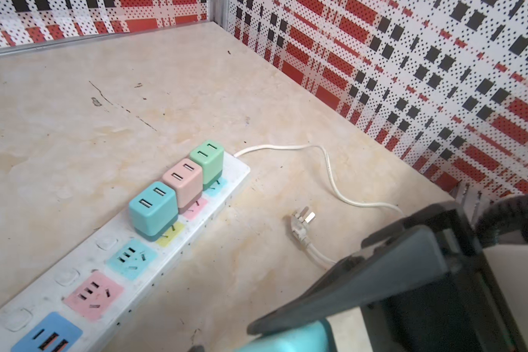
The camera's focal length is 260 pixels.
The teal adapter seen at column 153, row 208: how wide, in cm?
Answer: 5.2 cm wide.
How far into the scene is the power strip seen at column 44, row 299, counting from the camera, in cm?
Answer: The power strip seen at column 44, row 299 sits about 22.4 cm away.
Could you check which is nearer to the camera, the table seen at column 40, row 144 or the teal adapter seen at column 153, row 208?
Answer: It looks like the teal adapter is nearer.
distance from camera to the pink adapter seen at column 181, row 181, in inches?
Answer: It's about 10.9 in away.
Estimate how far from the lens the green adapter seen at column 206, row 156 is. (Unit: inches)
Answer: Its depth is about 12.0 in.
